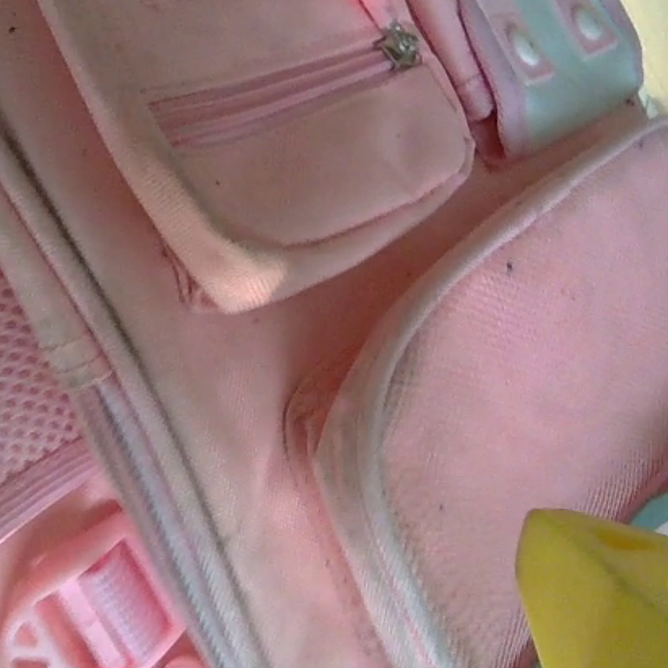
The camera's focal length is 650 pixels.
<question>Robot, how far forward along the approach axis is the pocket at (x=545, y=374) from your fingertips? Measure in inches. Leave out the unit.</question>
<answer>2.8</answer>
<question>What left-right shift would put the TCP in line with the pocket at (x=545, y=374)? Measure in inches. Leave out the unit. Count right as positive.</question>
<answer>+3.0</answer>
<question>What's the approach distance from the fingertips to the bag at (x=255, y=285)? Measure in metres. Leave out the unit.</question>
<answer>0.039</answer>
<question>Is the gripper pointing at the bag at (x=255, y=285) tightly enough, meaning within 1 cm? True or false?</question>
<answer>false</answer>
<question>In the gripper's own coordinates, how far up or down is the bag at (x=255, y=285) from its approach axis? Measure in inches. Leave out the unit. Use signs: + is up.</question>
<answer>+0.9</answer>
